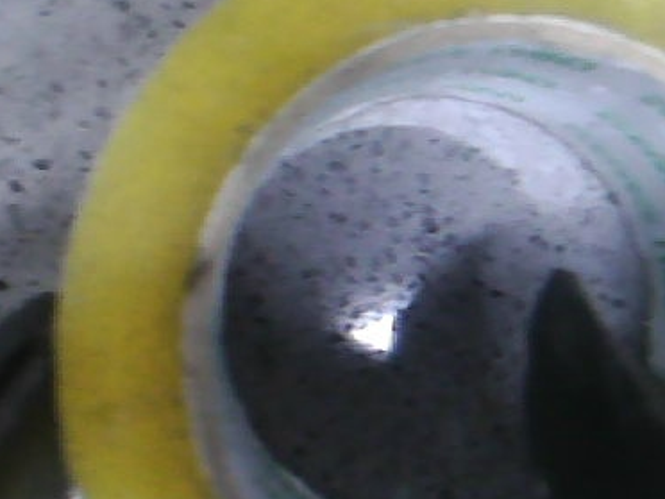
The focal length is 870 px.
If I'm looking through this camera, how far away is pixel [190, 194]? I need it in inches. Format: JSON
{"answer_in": 4.0}
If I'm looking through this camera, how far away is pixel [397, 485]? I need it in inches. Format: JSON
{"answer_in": 6.1}
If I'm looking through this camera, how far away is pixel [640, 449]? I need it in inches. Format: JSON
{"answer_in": 3.7}
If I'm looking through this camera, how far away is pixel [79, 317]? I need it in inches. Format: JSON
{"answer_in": 4.0}
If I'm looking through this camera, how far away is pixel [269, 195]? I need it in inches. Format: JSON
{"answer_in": 5.9}
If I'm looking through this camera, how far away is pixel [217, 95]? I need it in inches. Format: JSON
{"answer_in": 4.0}
